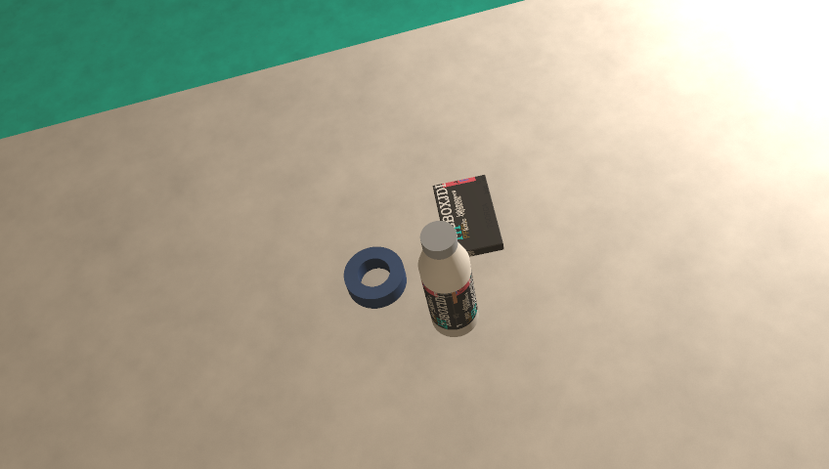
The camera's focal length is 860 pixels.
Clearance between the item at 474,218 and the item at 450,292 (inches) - 1.5 inches
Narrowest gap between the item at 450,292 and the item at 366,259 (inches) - 1.4 inches
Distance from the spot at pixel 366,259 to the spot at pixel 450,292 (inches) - 5.4 inches
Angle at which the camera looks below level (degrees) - 56°
